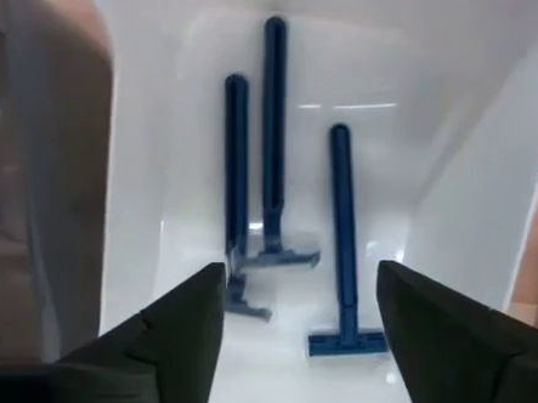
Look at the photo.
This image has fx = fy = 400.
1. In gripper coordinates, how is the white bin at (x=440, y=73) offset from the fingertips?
7 cm to the right, then 5 cm up, then 10 cm forward
